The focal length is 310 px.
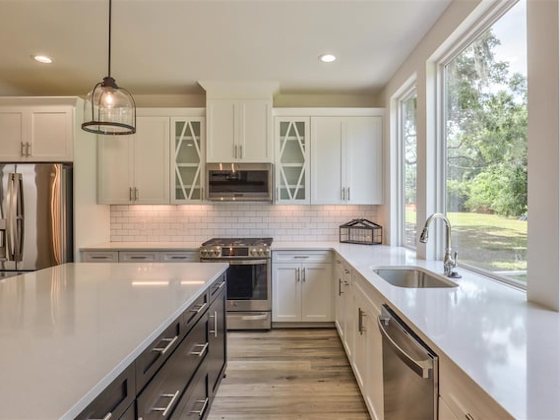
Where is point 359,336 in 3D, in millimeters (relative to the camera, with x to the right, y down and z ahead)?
(562, 890, 2127)

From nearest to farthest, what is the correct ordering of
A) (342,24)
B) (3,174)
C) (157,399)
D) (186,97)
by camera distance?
(157,399), (342,24), (3,174), (186,97)

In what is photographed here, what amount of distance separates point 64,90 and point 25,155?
96 cm

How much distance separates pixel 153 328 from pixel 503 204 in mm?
1899

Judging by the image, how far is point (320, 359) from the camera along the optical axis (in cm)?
269

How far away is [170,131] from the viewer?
11.8ft

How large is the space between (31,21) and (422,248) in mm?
3493

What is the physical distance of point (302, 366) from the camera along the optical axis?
2.58 metres

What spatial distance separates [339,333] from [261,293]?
2.95 ft

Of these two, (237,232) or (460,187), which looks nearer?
(460,187)

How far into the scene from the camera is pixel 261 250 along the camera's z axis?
3.25 meters

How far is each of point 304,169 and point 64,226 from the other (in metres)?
2.55

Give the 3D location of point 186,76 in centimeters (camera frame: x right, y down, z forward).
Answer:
(-98, -141, 328)

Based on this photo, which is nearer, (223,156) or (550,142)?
(550,142)

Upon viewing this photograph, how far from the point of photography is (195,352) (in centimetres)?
166

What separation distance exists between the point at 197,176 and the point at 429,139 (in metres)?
2.46

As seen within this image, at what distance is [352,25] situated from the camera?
2307mm

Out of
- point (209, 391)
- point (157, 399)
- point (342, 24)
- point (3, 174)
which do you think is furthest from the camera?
point (3, 174)

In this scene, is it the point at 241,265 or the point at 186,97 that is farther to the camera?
the point at 186,97

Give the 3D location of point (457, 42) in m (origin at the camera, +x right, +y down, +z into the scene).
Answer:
(1.24, -1.17, 2.09)

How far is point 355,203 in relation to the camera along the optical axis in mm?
3571

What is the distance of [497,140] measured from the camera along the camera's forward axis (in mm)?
1747

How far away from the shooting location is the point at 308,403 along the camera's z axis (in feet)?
6.92
